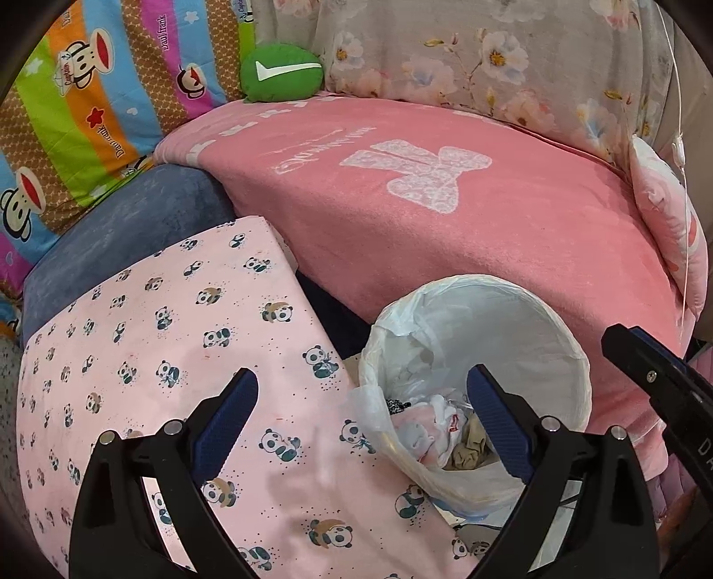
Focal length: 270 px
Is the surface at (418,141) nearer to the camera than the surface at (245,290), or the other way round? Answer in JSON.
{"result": "surface at (245,290)"}
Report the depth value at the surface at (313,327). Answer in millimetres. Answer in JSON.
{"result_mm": 282}
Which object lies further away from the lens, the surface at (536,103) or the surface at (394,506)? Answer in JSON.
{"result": "surface at (536,103)"}
